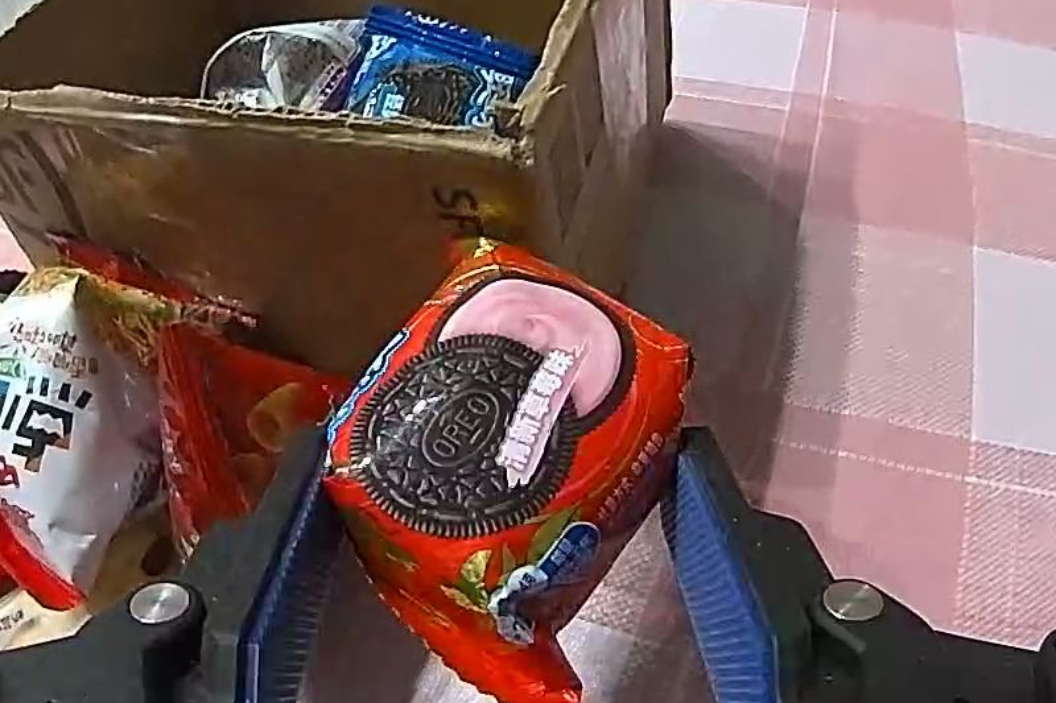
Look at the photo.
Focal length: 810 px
the red Oreo packet located at (x=498, y=454) real width:
4.5 centimetres
the cardboard box located at (x=329, y=227) depth estimate:
19.7 centimetres
the blue cookie pack located at (x=424, y=66) or the red Oreo packet located at (x=498, y=454) farther away:
the blue cookie pack
